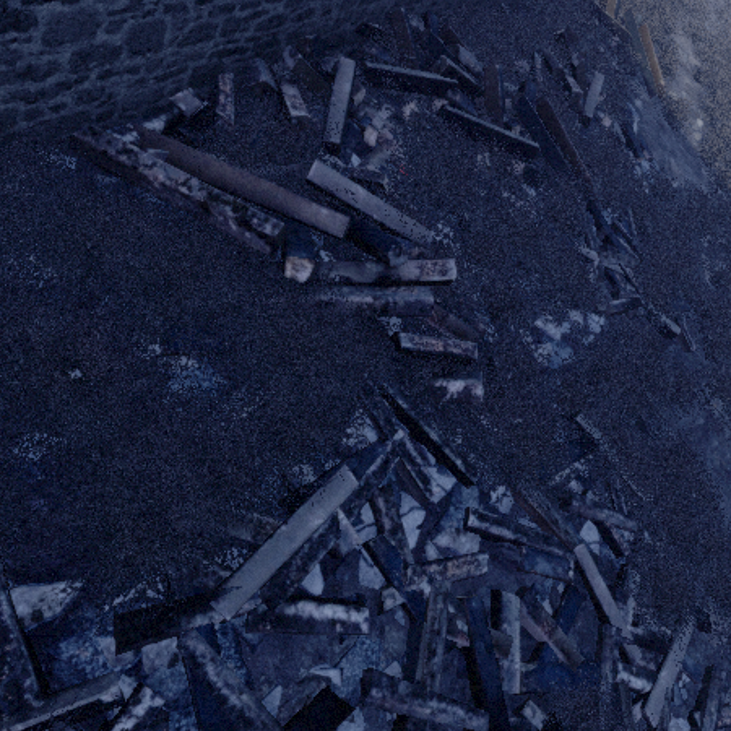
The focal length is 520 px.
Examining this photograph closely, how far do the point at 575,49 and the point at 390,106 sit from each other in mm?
6171

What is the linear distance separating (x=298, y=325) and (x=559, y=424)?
125 inches

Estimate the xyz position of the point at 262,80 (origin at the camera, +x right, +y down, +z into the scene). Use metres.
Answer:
(-0.96, -2.76, 5.32)

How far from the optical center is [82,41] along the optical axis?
12.9 ft

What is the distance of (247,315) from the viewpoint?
442cm

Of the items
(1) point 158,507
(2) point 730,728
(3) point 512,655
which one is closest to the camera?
(1) point 158,507

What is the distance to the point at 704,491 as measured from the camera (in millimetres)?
6479

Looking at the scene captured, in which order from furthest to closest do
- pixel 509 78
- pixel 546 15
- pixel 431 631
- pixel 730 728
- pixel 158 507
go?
pixel 546 15 → pixel 509 78 → pixel 730 728 → pixel 431 631 → pixel 158 507

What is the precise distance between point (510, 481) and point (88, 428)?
3754mm

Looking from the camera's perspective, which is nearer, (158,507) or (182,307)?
(158,507)

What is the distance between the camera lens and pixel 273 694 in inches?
144

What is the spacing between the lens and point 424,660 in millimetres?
4033

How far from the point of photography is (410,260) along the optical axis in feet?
17.3

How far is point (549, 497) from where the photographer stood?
537 cm

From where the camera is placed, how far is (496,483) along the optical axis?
513cm

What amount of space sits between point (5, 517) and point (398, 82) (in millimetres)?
6201

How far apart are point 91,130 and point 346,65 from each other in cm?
297

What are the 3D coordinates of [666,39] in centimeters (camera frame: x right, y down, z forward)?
(859, -921, 1420)

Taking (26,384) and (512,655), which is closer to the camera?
(26,384)

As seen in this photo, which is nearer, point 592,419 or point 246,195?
point 246,195

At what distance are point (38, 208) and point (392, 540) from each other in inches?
145

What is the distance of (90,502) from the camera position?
347cm

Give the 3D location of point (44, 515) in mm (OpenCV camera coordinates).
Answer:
(-1885, 908, 3312)
